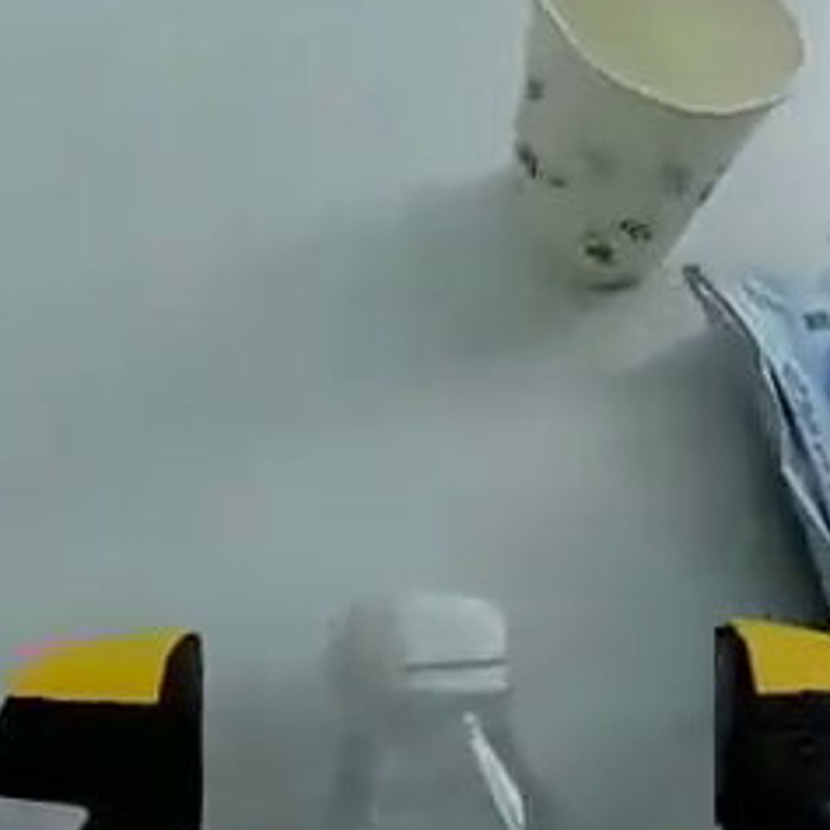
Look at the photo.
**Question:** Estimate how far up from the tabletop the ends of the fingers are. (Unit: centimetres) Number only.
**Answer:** 3.7

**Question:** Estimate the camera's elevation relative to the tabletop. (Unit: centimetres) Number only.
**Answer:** 16.9

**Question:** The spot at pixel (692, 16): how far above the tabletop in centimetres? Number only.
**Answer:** 6.9

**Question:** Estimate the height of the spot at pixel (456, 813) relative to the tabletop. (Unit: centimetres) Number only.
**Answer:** 4.8

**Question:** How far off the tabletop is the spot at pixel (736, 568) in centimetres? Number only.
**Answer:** 0.0

